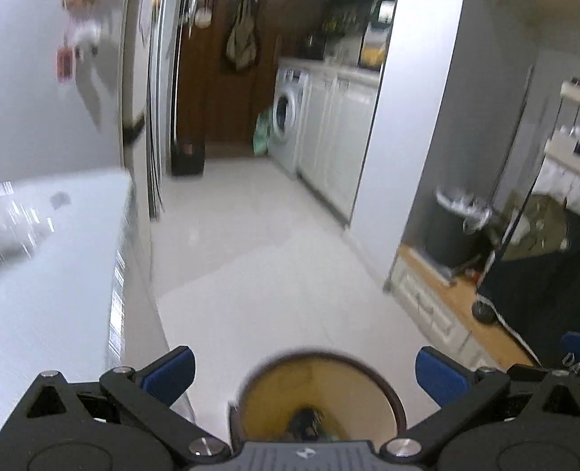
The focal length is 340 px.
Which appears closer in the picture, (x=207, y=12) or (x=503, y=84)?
(x=503, y=84)

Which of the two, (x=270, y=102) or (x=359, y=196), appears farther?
(x=270, y=102)

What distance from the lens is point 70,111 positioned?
0.780 meters

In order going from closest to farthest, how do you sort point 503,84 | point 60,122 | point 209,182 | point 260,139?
point 60,122 → point 503,84 → point 209,182 → point 260,139

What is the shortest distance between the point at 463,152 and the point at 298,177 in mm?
1538

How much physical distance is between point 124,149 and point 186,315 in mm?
664

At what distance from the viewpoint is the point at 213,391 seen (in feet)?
3.142

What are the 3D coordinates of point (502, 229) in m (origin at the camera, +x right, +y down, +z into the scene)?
(0.924, -0.051, 1.250)

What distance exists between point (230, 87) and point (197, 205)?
55.08 inches

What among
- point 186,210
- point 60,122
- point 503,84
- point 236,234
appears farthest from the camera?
point 186,210

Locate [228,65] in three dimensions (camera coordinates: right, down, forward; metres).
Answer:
(-0.561, -1.536, 2.698)

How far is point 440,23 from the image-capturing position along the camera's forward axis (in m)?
0.992

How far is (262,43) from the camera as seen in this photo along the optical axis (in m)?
2.705

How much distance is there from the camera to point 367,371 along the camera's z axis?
0.495m

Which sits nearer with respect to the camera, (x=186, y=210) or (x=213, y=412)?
(x=213, y=412)

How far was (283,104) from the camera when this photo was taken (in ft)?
8.408

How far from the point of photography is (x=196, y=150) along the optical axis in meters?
2.353

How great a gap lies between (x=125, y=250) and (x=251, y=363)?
2.893 feet

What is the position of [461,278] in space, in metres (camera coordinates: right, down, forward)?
(0.689, 0.159, 1.209)

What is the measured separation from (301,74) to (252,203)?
3.398 ft

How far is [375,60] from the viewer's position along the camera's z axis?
58.48 inches

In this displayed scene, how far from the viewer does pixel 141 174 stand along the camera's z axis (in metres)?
1.255

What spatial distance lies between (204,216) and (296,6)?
7.291 ft
